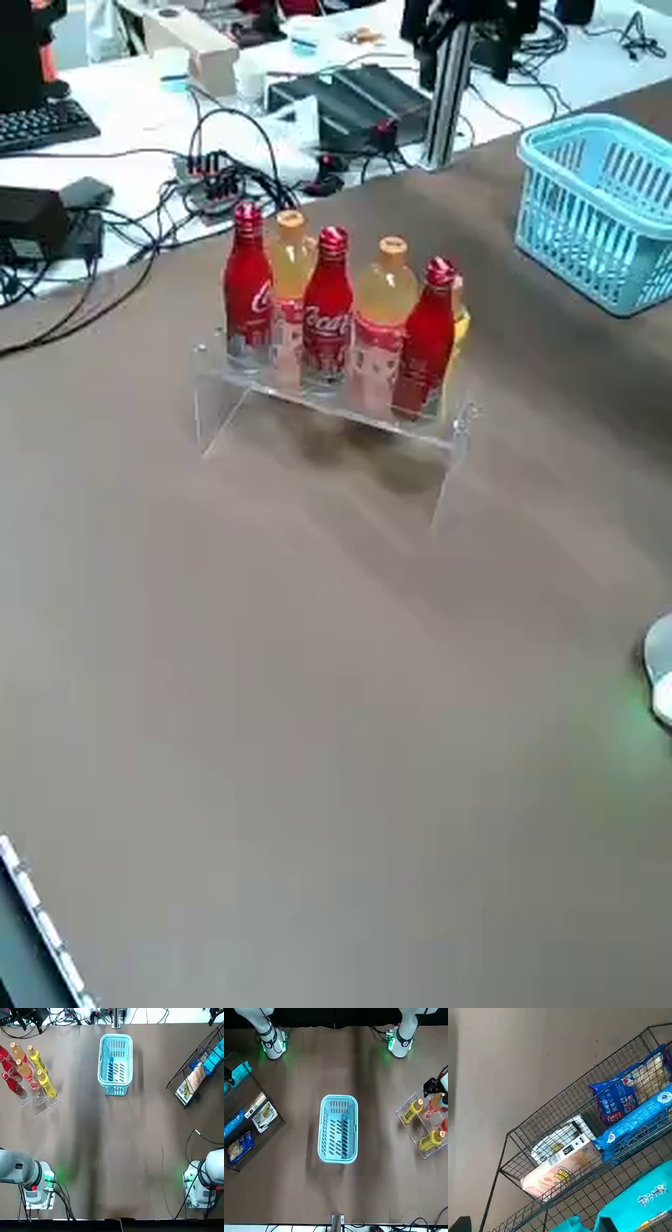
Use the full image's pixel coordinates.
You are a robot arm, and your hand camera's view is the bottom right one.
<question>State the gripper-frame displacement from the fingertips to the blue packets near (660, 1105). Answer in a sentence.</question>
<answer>You'd move 19.3 cm to the right, 9.3 cm up and 21.5 cm forward.</answer>
